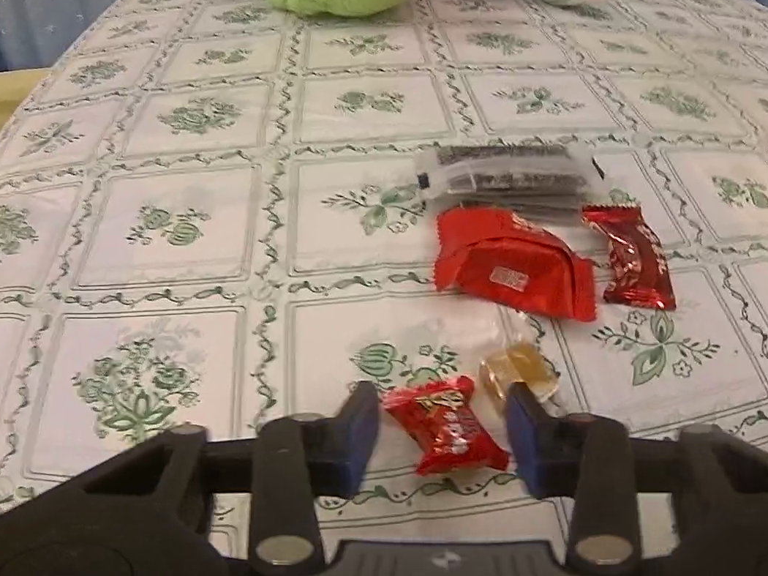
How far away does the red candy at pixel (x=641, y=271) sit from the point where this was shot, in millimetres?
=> 214 mm
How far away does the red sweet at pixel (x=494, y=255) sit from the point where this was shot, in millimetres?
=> 202 mm
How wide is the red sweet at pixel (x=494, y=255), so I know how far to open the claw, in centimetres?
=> 3.3 cm
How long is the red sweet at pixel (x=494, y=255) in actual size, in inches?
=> 2.4 in
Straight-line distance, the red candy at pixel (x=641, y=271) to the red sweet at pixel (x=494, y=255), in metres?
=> 0.063 m
